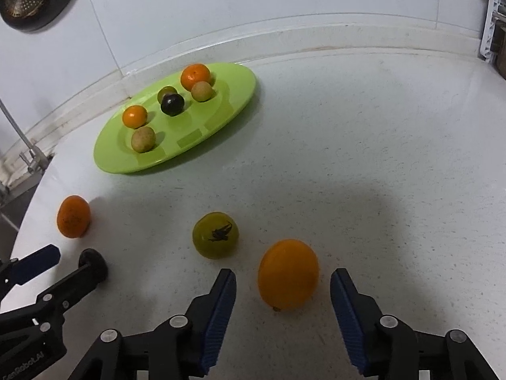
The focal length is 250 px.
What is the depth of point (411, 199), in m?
0.160
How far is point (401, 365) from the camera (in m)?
0.054
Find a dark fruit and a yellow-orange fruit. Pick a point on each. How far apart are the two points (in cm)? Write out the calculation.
Dark fruit: pixel (96, 259), depth ≈ 14.4 cm
Yellow-orange fruit: pixel (288, 273), depth ≈ 11.5 cm
Gap in the image plane ≈ 14.3 cm
Depth gap = 14.4 - 11.5 = 2.9 cm
Distance = √(gap in the image plane² + depth gap²) = √(14.3² + 2.9²) = 14.6 cm
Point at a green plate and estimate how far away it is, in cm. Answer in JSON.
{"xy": [224, 109], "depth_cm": 23.4}
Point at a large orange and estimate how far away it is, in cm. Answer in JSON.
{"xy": [74, 215], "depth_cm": 16.3}
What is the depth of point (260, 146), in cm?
21.0
